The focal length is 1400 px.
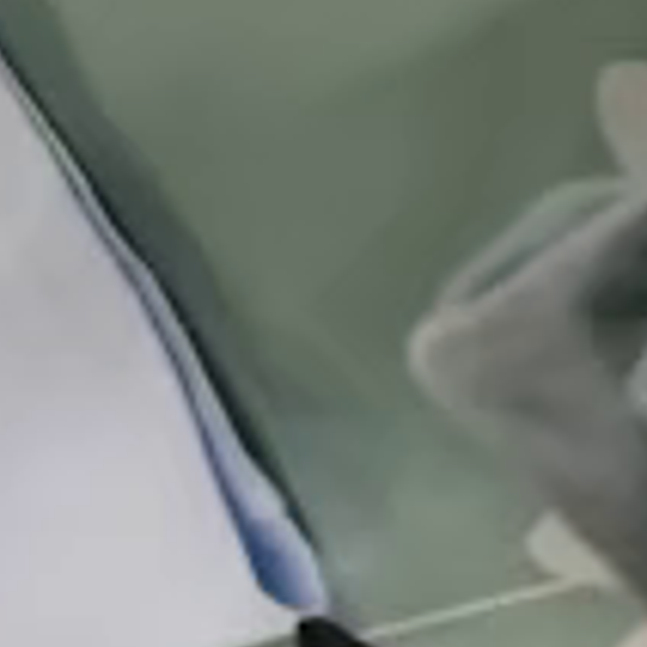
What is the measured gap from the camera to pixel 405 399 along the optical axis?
0.20 meters

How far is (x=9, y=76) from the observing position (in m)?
0.22

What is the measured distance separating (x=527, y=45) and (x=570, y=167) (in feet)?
0.05

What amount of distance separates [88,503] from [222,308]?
0.05 m

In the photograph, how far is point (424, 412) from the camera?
20.4cm

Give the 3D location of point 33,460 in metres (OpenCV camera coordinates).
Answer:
(-0.053, 0.025, 0.250)

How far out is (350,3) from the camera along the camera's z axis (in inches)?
7.29

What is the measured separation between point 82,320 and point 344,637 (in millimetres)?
74

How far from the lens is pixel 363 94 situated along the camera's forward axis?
18.9 cm

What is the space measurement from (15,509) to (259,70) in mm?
105

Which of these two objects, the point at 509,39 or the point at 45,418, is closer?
the point at 509,39

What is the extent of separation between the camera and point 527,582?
0.21m

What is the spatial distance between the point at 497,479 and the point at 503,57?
59 mm

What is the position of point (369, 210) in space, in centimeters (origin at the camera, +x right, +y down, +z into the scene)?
(0.6, -1.5, 19.5)

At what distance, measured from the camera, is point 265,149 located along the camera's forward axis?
200 mm

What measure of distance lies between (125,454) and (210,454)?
0.73 inches

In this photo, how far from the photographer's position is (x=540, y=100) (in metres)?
0.18

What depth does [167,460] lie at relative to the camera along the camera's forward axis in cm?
23.3

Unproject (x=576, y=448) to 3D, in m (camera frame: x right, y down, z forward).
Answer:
(0.029, 0.015, 0.169)
